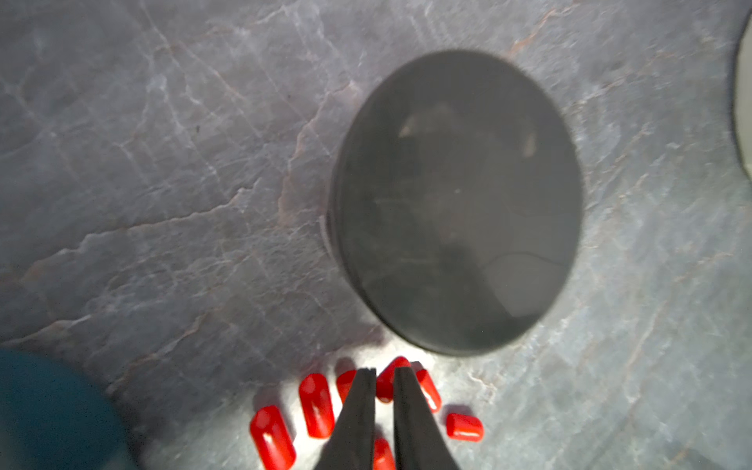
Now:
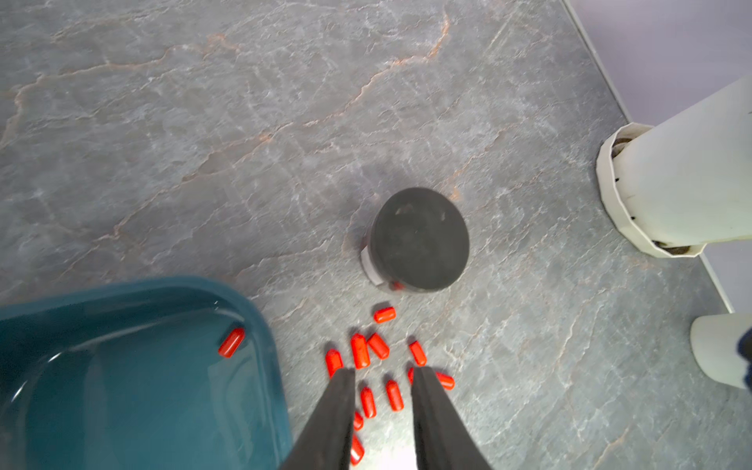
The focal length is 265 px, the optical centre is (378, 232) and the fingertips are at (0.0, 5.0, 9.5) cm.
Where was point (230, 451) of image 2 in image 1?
out of view
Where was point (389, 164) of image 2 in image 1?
[384, 14]
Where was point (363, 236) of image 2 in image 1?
[326, 180]
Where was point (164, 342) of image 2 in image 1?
out of view
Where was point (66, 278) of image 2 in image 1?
out of view
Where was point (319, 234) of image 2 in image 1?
[226, 175]
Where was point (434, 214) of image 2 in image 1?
[510, 136]
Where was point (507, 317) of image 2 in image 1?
[570, 314]
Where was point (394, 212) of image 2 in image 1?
[398, 129]
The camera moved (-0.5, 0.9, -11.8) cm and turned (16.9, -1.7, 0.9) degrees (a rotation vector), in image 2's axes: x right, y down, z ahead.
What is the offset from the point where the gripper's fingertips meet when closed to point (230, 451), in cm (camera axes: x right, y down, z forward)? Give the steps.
Match in image 1: out of view, so can't triangulate
Estimated depth ≈ 17.2 cm
Right of the camera ≈ -9.7 cm
Down from the camera ≈ 13.4 cm
Offset = (right, down, depth) - fingertips = (-9.7, 13.4, 17.2) - (0.0, 5.0, 9.5) = (-9.7, 8.4, 7.7) cm
Would closing now pinch that exact spot? no
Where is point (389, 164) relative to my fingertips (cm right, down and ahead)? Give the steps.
Match in image 1: (384, 14)
Lens distortion: small
Corrected for the turn = (384, 14) rotated by (-16.9, 1.7, -0.9) degrees = (388, 122)
Shift in y = 122 - 164 = -42 px
Pixels from centre = 122 - 232 = -110 px
Depth = (focal length * move down - pixels from centre * move ahead) / shift = (265 * 0.9 - (-110) * (-11.8)) / (-42) = (238.5 - 1298) / (-42) = -1059.5 / (-42) = 25.2 cm
Right of the camera ≈ 1.0 cm
Down from the camera ≈ -6.1 cm
Offset = (right, down, depth) - fingertips = (1.0, -6.1, 25.2) - (0.0, 5.0, 9.5) = (1.0, -11.1, 15.7) cm
Would closing now pinch that exact spot? no
